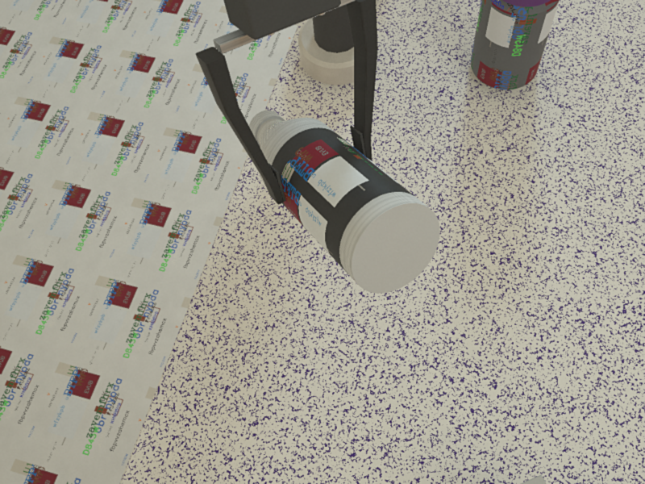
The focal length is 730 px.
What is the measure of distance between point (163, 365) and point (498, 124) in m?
1.10

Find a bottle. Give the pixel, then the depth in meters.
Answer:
[348,202], 0.444 meters

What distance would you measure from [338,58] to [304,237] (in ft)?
0.66

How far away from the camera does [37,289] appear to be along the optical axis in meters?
1.74

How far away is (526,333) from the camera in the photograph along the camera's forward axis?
65.8cm

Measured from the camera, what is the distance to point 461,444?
618mm

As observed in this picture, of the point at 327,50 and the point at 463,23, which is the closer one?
the point at 327,50

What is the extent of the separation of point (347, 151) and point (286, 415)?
0.27 metres

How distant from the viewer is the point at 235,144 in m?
1.89

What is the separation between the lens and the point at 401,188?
453 mm

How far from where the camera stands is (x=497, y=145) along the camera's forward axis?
75.1 cm

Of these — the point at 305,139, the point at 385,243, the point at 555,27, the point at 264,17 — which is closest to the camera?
the point at 264,17

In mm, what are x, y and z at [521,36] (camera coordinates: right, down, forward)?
(193, -199, 703)

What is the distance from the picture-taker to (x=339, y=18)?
28.70 inches

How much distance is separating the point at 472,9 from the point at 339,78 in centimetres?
18.7

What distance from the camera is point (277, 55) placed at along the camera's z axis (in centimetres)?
202.1

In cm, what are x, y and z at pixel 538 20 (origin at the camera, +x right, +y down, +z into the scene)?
(20.4, -20.9, 68.6)

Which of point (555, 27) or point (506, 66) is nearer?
point (506, 66)
